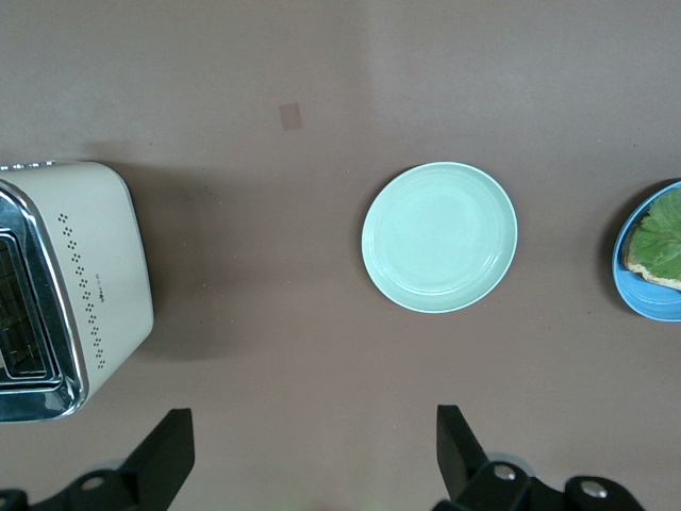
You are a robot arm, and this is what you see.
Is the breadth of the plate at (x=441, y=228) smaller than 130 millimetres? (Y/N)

N.

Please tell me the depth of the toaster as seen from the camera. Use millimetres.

396

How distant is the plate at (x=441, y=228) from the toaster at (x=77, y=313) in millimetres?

421

